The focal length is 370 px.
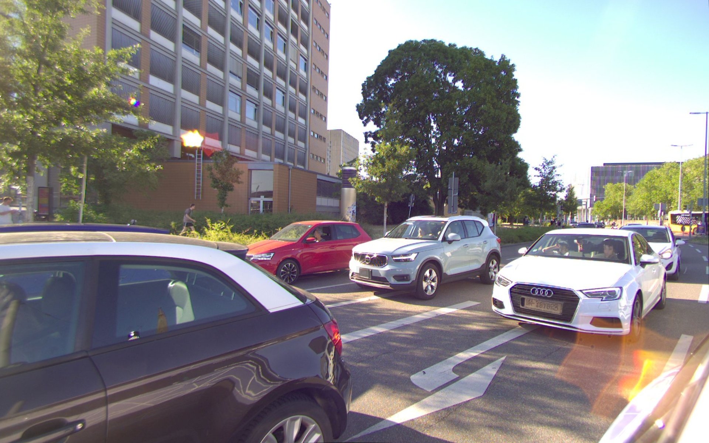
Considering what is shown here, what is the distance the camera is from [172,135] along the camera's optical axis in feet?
107

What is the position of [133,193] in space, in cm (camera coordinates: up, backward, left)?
(189, -2991, 1760)

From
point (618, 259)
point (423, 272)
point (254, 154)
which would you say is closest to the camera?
point (618, 259)

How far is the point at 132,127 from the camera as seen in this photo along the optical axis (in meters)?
29.0

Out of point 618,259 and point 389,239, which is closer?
point 618,259

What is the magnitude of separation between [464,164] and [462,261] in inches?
1010

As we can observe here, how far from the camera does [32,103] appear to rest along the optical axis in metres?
7.68

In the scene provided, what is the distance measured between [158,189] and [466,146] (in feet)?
87.0

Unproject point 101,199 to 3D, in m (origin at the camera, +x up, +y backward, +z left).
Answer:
(1.16, -25.16, 17.06)

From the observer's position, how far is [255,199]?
92.6 feet

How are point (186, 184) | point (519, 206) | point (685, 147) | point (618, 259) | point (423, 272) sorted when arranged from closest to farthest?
point (618, 259) < point (423, 272) < point (186, 184) < point (685, 147) < point (519, 206)

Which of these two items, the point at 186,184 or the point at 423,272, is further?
the point at 186,184

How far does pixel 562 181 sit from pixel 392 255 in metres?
30.5

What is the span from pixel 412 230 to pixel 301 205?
2202 cm

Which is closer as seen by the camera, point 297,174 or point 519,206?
point 297,174

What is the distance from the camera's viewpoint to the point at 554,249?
266 inches

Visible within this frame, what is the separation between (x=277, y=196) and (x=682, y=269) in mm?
22560

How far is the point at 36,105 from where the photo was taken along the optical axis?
7.79m

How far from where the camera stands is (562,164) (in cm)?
3190

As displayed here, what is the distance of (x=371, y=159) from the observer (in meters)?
15.4

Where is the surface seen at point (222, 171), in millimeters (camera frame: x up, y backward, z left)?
(2596, -21550, 7480)

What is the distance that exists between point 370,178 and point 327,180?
774 inches

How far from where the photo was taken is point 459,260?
7.85 meters
